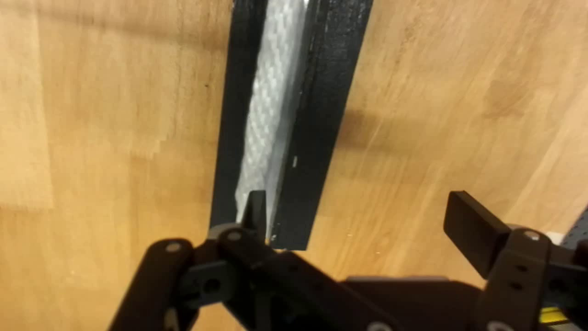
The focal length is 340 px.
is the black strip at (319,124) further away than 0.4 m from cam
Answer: no
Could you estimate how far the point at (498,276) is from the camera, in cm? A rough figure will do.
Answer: 9
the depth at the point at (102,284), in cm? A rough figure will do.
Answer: 30
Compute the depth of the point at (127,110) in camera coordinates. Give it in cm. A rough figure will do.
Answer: 24
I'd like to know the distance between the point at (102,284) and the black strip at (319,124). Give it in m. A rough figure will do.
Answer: 0.26
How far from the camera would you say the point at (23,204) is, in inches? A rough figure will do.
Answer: 10
